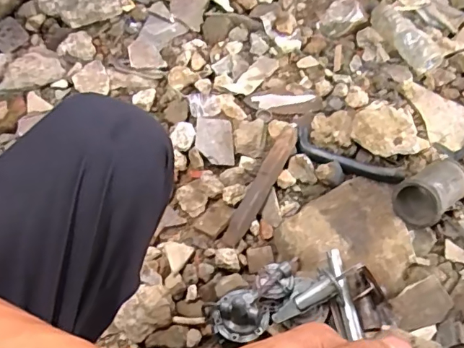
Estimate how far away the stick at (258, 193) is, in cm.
80.1
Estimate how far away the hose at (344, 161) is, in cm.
84.4
